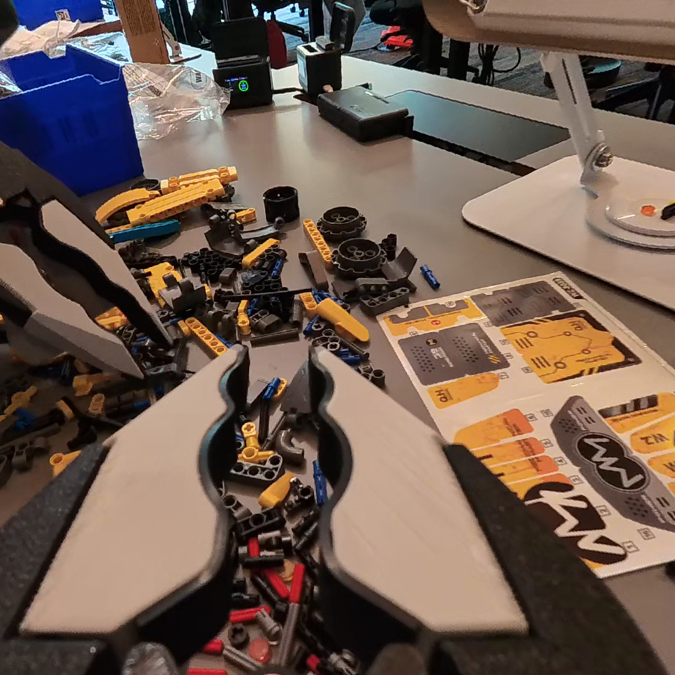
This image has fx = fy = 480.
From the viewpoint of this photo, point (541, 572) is 7.1 cm away.
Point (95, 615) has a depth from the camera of 5.7 cm.
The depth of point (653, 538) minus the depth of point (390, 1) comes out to -237.3 cm.
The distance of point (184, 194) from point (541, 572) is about 44.0 cm.
